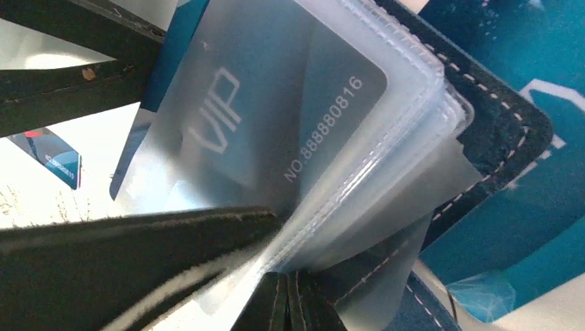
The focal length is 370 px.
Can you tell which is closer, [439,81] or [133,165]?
[439,81]

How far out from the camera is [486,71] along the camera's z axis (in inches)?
2.64

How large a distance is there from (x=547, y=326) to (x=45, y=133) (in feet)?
0.652

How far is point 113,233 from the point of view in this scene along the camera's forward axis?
4.6cm

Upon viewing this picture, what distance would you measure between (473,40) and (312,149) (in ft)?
0.120

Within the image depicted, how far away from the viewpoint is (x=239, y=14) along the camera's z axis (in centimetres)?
7.9

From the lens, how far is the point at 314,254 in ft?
0.280

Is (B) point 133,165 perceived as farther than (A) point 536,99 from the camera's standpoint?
Yes

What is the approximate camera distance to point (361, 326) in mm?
86

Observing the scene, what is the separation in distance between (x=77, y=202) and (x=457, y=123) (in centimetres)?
16.4

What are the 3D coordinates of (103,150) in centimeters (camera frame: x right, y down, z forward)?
(-7.4, -0.6, 14.2)

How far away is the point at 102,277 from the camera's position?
0.138ft

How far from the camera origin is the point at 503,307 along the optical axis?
0.239 ft

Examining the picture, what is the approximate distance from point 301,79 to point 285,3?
16 millimetres

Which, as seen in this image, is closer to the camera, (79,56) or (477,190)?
(477,190)

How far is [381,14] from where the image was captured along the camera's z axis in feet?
0.239

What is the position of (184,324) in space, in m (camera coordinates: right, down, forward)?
(-0.039, 0.057, 0.133)
